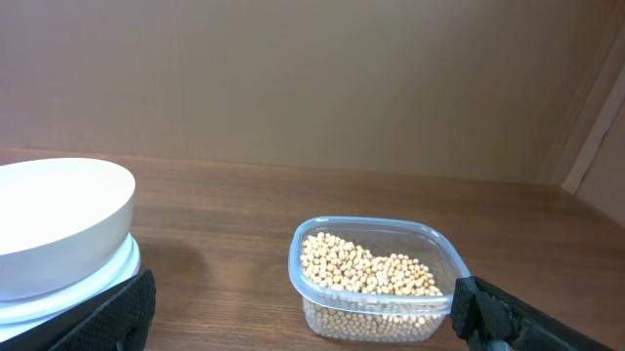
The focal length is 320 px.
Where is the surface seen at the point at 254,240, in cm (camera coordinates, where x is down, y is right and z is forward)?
(8.5, -7.2, 41.4)

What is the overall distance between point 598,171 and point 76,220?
0.841 metres

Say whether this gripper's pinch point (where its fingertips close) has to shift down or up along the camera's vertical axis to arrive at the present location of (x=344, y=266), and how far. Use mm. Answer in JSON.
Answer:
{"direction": "down", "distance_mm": 50}

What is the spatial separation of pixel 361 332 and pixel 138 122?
1.789ft

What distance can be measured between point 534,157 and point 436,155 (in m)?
0.203

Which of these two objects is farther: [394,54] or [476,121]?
[476,121]

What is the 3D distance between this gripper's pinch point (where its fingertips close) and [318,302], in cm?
16.7

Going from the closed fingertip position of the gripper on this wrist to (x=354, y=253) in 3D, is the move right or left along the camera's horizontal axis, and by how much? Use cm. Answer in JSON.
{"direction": "right", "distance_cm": 4.6}

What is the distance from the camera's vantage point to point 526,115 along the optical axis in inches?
23.54

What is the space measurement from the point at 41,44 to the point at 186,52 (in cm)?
24.6

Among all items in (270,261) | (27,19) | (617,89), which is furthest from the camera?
(617,89)

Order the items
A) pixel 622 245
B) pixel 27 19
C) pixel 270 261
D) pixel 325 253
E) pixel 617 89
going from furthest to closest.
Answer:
pixel 617 89, pixel 27 19, pixel 622 245, pixel 270 261, pixel 325 253

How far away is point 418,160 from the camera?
2.088 feet

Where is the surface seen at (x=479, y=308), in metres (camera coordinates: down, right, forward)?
(0.036, 0.046, 0.085)

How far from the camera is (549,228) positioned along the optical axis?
50.2 cm

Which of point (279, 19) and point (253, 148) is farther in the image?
point (253, 148)

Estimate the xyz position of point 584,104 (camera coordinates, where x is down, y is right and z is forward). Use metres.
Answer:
(-0.133, 0.519, 0.590)

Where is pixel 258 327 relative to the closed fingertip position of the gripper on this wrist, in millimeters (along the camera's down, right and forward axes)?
(108, -48, 201)

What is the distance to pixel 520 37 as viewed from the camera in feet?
1.770

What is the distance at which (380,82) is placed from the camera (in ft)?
1.867

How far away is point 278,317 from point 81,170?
271 millimetres

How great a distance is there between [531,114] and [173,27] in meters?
0.668

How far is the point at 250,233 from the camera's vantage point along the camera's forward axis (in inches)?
16.80

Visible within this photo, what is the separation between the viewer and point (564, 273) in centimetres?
40.2

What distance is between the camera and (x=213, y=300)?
1.050ft

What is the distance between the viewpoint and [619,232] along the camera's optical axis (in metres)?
0.507
